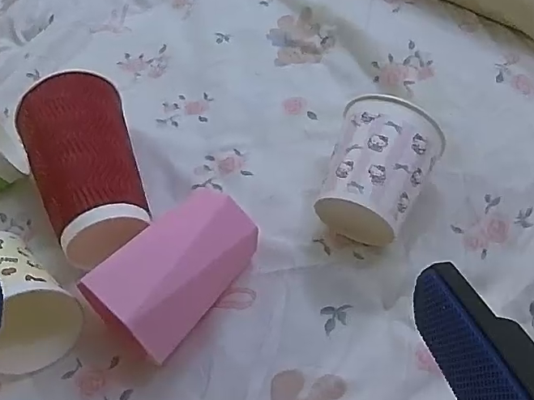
Any idea how wide the pink cup at 159,283 is? A rough figure will do. Answer in a sentence.
Answer: The pink cup at 159,283 is roughly 55 mm across.
